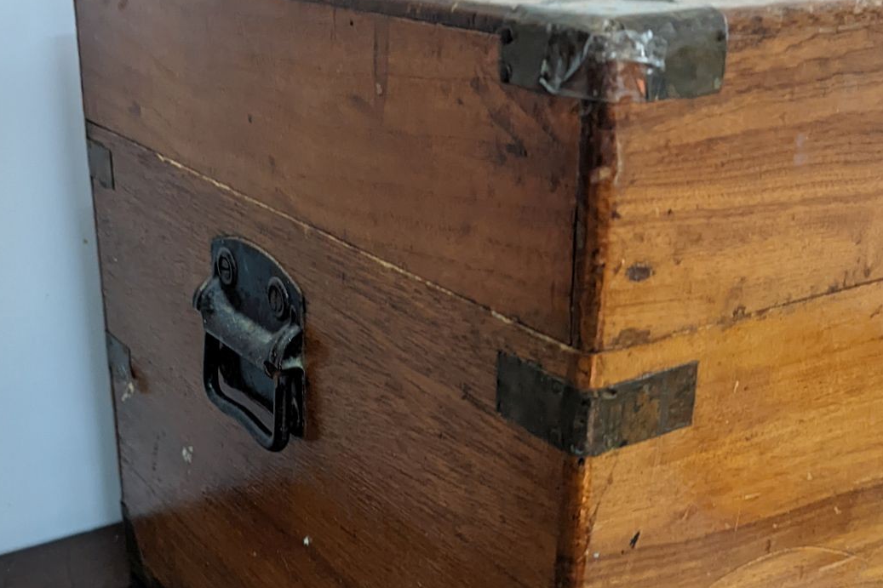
<question>what depth is the brass corner protector at (616, 51) at
A. 53 cm
B. 88 cm</question>
<answer>A</answer>
